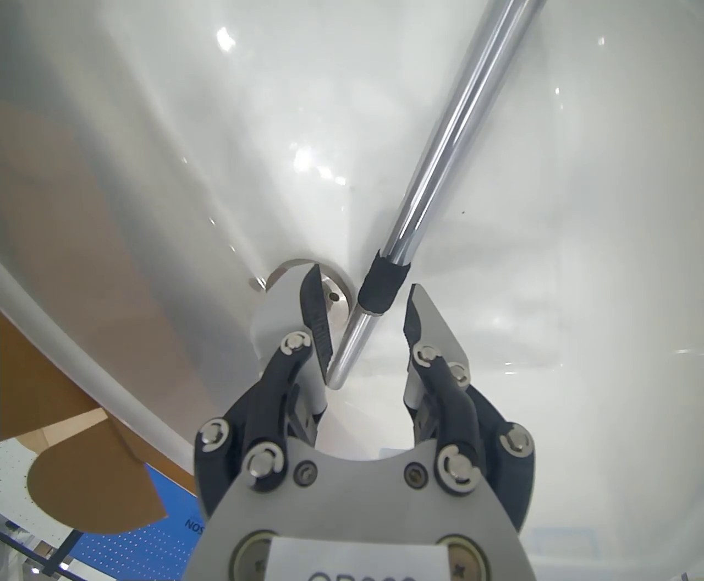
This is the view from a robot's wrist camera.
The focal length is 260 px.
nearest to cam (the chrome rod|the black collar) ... the chrome rod
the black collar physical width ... 1.9 cm
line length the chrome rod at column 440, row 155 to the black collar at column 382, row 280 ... 6.0 cm
